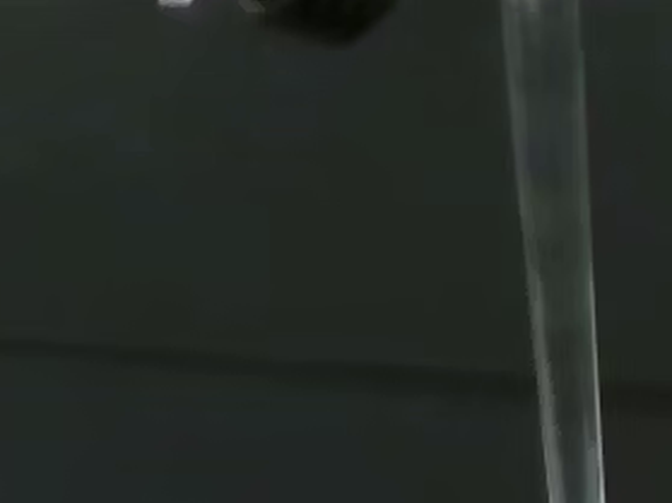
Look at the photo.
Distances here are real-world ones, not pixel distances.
Determine the distance from the point at <420, 121> to the point at <376, 354>. Answer: roughly 17.1 centimeters
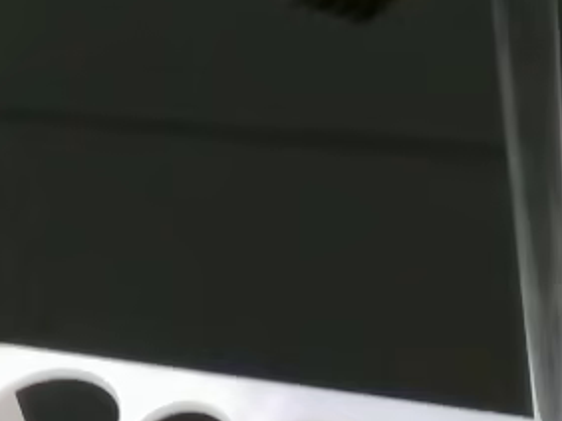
Determine the distance from the point at <368, 52> to the point at <219, 68>. Answer: roughly 6.5 centimeters
